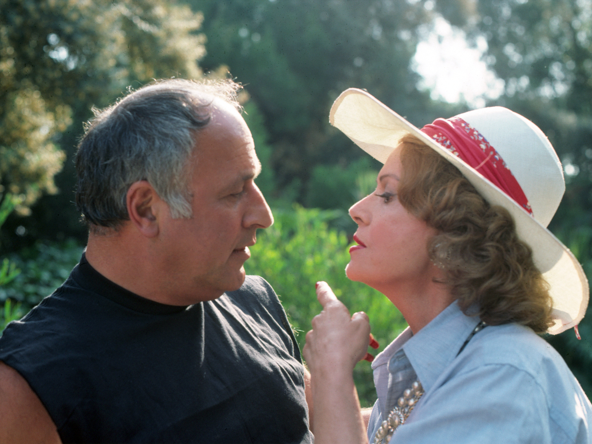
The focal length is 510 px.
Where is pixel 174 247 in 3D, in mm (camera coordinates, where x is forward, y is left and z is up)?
(1850, 444, -94)

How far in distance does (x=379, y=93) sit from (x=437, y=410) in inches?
889

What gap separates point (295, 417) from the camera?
81.1 inches

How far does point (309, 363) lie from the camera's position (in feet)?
5.97

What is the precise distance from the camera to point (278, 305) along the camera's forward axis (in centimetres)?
249

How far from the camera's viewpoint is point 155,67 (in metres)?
8.89

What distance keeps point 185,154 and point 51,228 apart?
1098 centimetres

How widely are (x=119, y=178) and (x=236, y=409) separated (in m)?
0.95

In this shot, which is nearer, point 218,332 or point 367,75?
point 218,332

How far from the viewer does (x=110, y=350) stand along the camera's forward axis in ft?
5.62

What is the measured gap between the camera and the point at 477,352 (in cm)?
153

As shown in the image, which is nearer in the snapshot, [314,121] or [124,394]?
[124,394]

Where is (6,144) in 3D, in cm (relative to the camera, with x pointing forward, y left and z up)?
(604, 342, 92)

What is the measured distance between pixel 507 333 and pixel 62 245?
1035 cm

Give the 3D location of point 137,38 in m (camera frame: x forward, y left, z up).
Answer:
(8.40, 2.62, 3.02)

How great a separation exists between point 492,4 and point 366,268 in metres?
27.3

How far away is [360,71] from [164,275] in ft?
76.2

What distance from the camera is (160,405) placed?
1.73 m

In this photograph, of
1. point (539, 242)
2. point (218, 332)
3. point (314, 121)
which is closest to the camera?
point (539, 242)

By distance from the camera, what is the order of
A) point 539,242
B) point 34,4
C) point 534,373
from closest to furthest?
point 534,373 → point 539,242 → point 34,4

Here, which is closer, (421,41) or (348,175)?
(348,175)

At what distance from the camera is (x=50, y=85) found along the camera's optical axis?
633 centimetres

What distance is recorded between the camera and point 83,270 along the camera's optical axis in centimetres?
184
